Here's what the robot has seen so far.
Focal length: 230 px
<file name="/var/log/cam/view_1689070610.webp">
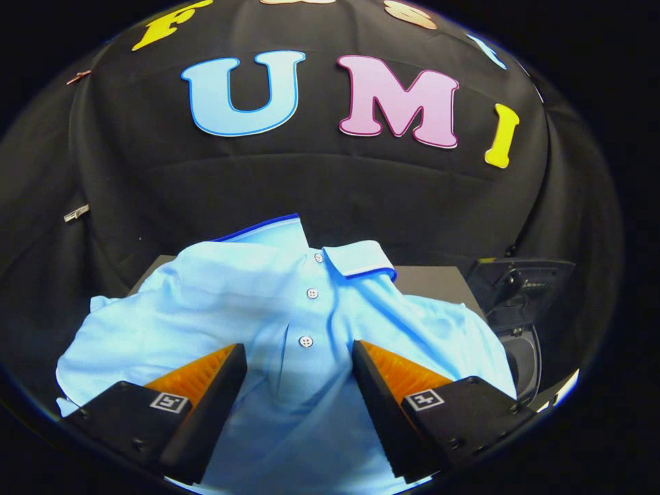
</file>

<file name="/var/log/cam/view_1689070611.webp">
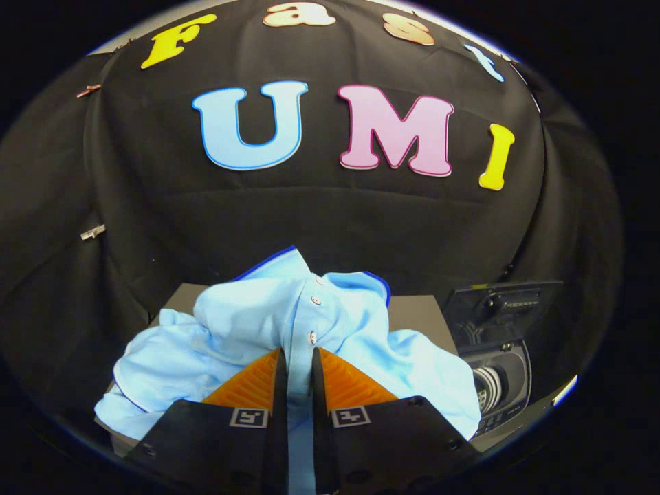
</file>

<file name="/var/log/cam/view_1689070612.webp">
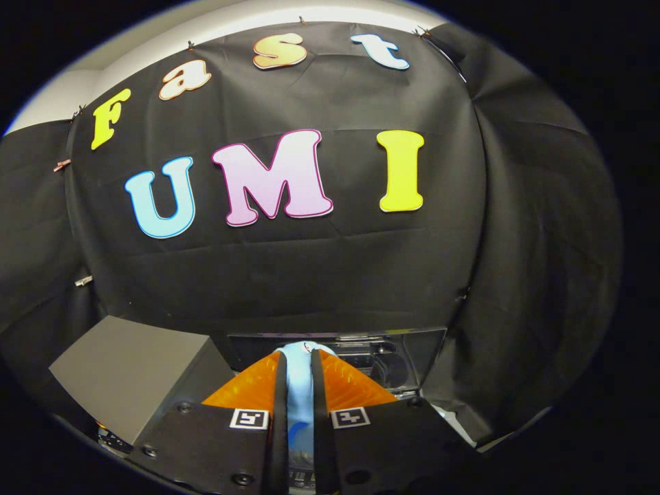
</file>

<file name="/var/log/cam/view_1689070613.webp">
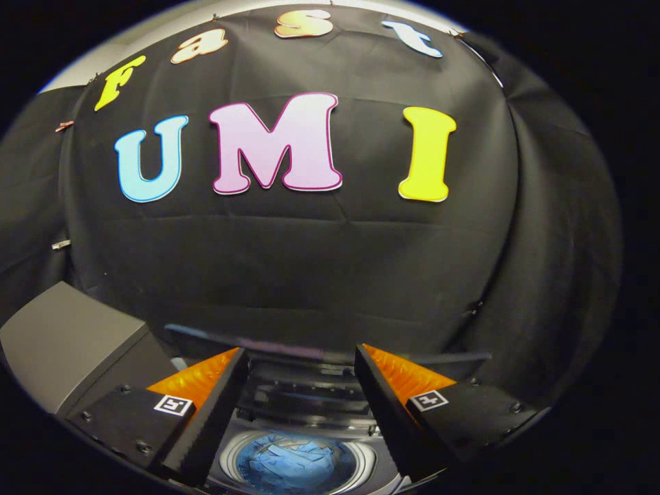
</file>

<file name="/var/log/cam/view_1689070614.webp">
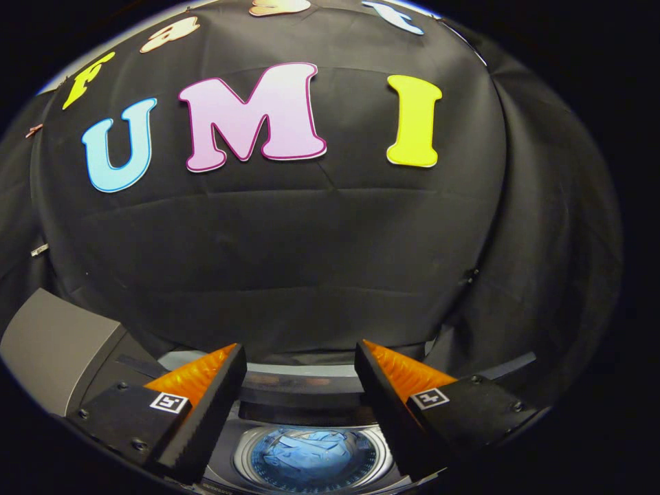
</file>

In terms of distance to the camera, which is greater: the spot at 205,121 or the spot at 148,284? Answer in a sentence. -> Given the spot at 205,121 and the spot at 148,284, the farther one from the lens is the spot at 148,284.
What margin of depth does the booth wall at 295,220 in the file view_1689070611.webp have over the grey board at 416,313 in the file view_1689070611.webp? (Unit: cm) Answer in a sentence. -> Behind the grey board at 416,313 in the file view_1689070611.webp, at a greater camera distance, sits the booth wall at 295,220 in the file view_1689070611.webp, by 40.7cm.
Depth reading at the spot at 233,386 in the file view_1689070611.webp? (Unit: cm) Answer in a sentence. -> The camera sees the spot at 233,386 in the file view_1689070611.webp at a depth of 8.1cm.
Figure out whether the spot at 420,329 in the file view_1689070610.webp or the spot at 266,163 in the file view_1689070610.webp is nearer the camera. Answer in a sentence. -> Of the spot at 266,163 in the file view_1689070610.webp and the spot at 420,329 in the file view_1689070610.webp, the one in front from the camera's view is the spot at 420,329 in the file view_1689070610.webp.
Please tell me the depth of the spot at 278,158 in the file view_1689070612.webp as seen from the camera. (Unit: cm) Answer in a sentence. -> From the lens, the spot at 278,158 in the file view_1689070612.webp is about 64.0cm away.
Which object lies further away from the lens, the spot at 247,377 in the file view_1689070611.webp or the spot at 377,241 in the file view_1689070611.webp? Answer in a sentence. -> Checking the spot at 247,377 in the file view_1689070611.webp against the spot at 377,241 in the file view_1689070611.webp, the farther from the camera turns out to be the spot at 377,241 in the file view_1689070611.webp.
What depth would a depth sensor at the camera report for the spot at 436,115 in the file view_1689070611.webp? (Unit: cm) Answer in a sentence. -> The distance between the camera and the spot at 436,115 in the file view_1689070611.webp comes out to 52.1cm.
